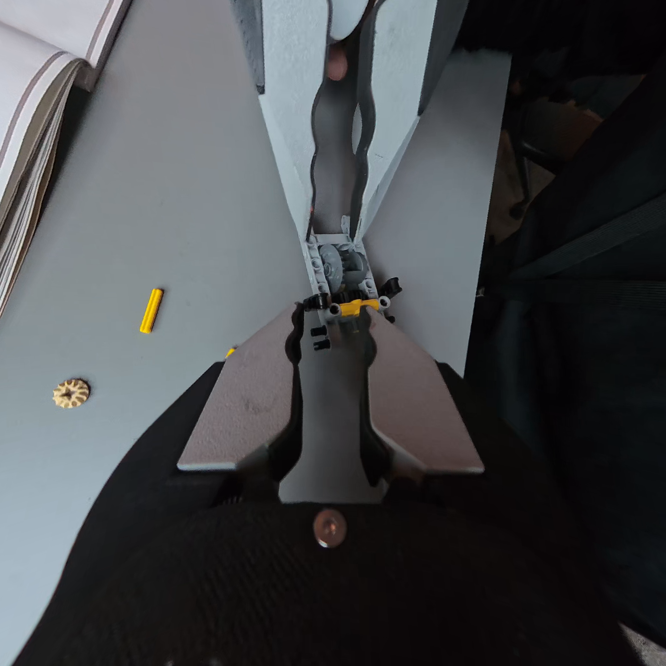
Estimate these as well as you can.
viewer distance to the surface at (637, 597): 14.6 centimeters
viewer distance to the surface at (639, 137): 16.9 centimeters
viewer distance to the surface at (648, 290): 15.0 centimeters
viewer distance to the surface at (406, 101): 12.5 centimeters
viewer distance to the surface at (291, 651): 3.8 centimeters
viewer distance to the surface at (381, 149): 13.2 centimeters
